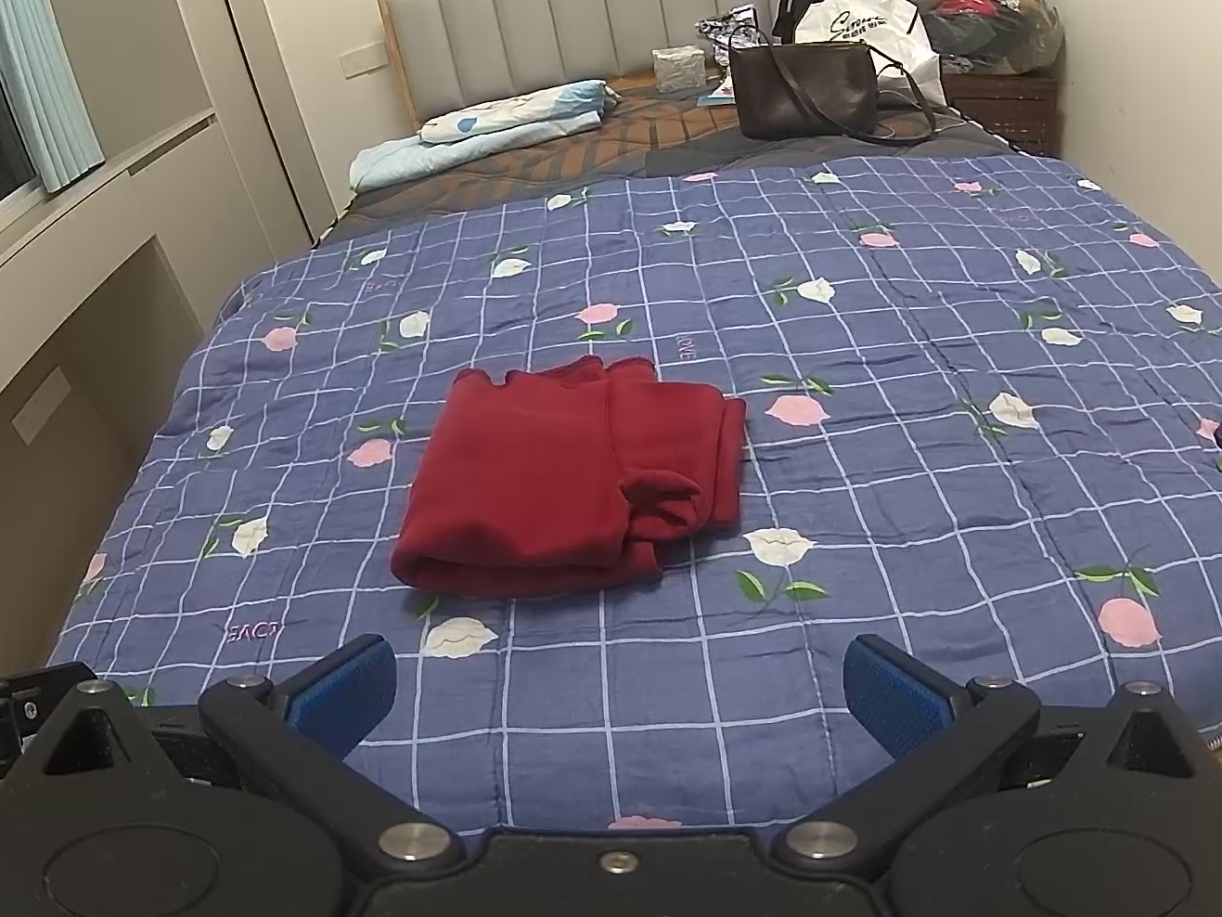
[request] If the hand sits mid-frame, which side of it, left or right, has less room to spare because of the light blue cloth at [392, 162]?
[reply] left
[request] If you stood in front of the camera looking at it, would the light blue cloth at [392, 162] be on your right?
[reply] yes
